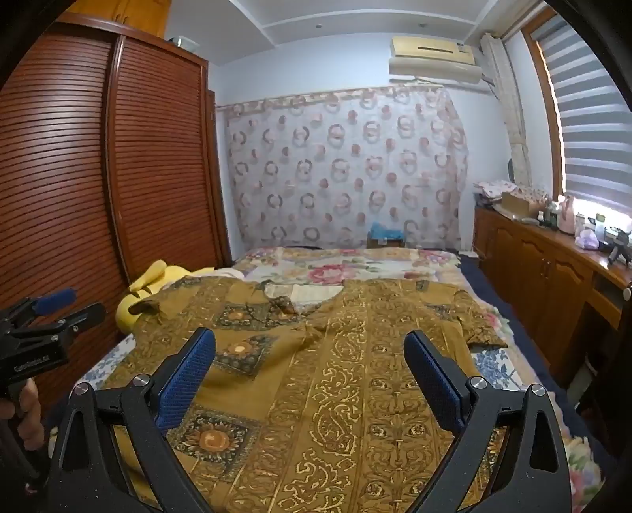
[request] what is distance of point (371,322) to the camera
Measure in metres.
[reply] 0.392 m.
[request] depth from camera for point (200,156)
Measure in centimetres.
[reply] 123.9 cm.
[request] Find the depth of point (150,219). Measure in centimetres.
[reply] 91.7 cm.
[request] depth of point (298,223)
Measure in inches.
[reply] 90.3 in.
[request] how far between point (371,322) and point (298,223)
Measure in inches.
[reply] 77.5 in.
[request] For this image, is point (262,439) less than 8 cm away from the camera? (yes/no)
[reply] No.
